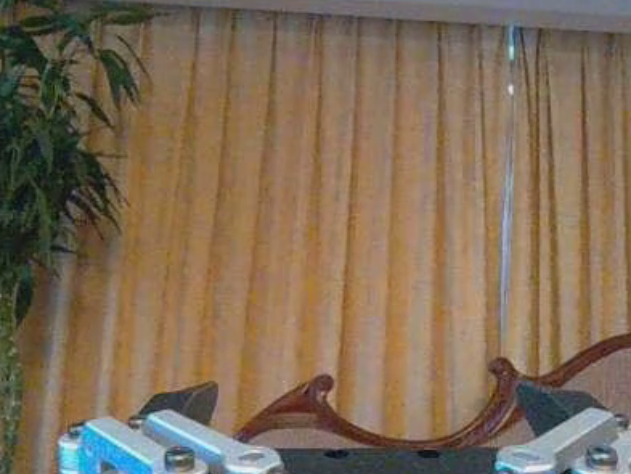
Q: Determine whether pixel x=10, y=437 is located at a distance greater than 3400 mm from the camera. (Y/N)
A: N
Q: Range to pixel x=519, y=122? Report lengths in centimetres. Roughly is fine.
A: 259 cm
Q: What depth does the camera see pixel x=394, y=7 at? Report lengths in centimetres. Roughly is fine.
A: 254 cm
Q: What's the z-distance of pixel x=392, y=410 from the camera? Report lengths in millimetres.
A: 2445 mm
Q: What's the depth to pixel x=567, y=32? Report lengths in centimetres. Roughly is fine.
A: 269 cm
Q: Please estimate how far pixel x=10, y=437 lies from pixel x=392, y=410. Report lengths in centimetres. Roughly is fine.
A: 133 cm
